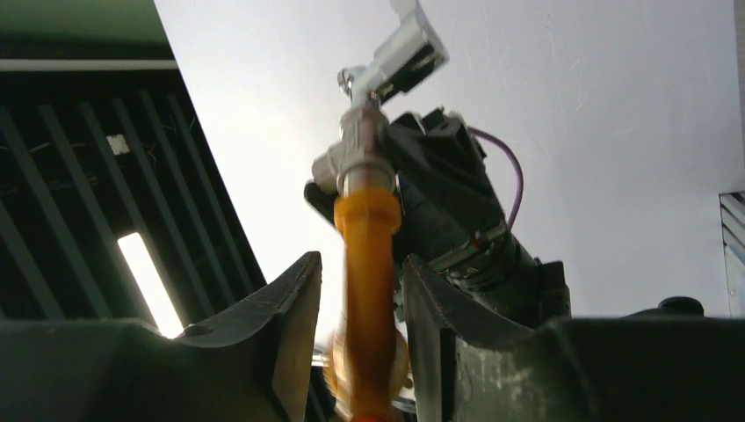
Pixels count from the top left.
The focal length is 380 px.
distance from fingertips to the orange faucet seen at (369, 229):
1.6cm
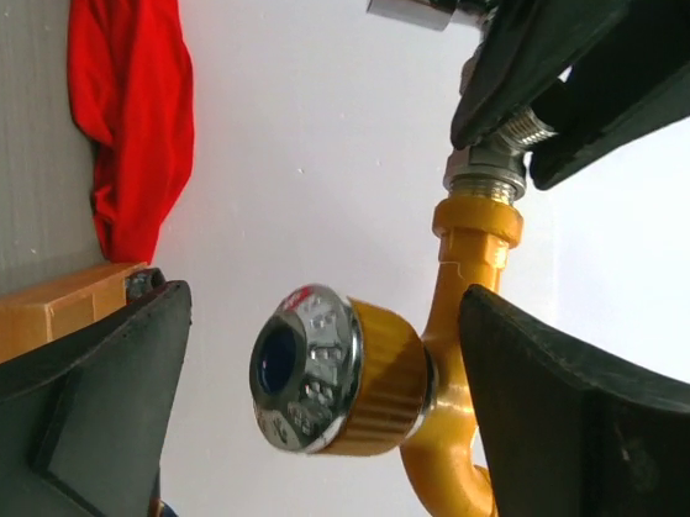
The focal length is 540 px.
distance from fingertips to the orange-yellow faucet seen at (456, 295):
3.8cm
